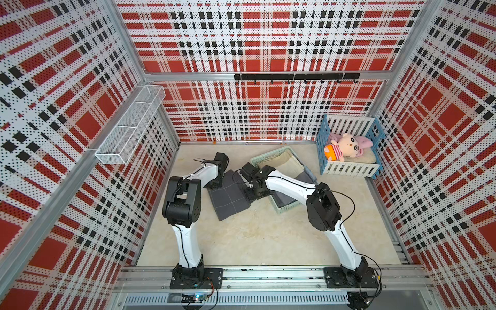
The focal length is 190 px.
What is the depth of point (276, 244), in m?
0.84
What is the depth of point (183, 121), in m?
1.16
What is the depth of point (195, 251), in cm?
64.1
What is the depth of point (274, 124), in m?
1.20
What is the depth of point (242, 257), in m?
0.81
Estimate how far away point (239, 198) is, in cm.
95.6
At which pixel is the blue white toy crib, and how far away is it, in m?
(370, 126), 1.113 m
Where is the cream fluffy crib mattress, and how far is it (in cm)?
(368, 155), 104.9 cm
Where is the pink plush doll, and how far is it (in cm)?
(341, 146), 98.7 cm
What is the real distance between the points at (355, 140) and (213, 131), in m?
0.84
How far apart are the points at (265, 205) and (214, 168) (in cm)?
37.0
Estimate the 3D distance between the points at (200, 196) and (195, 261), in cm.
24.2
